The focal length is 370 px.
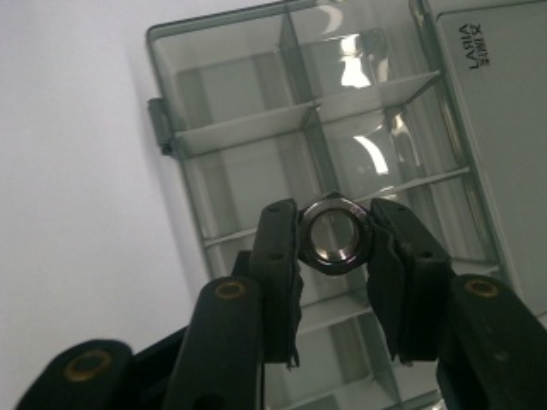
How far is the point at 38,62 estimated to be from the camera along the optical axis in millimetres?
202

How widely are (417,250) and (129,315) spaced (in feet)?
0.55

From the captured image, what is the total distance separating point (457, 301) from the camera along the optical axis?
0.209ft

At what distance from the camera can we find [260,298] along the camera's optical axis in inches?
2.72

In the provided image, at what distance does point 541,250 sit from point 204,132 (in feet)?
0.65

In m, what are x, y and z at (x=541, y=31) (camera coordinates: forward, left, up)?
(0.209, -0.160, 0.104)

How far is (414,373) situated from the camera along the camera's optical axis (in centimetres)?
16.4

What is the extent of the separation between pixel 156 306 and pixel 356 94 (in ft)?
0.48

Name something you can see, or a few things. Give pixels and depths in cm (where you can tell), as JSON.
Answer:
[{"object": "open compartment box", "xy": [221, 139], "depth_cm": 18.2}, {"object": "hex nut", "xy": [332, 233]}, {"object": "lid", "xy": [539, 144], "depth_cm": 20.7}]

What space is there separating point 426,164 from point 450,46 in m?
0.07

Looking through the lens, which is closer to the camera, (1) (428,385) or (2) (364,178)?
(1) (428,385)

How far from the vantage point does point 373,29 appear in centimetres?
21.0

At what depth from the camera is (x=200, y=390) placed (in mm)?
49

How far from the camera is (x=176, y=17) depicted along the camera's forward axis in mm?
207

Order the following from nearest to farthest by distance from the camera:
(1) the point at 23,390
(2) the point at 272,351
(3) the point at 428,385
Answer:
(2) the point at 272,351 < (3) the point at 428,385 < (1) the point at 23,390

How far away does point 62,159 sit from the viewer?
19.9cm

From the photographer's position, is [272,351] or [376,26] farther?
[376,26]

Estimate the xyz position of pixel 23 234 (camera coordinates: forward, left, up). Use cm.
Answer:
(19.6, 12.6, -1.5)
